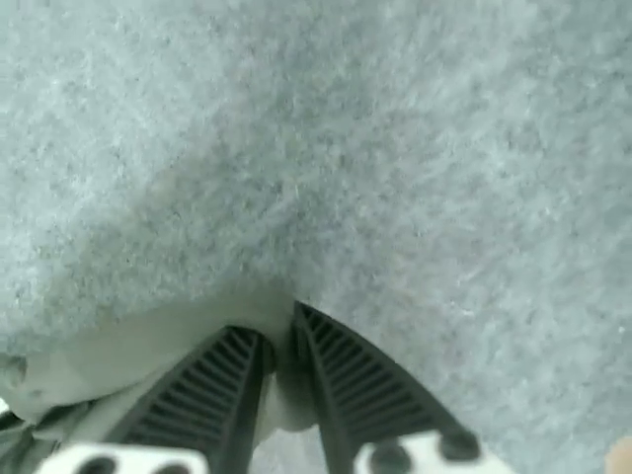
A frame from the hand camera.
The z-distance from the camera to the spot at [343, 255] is 24 centimeters.
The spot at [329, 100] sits 23 centimeters from the camera.
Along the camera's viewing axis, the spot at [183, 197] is 25 centimeters out.
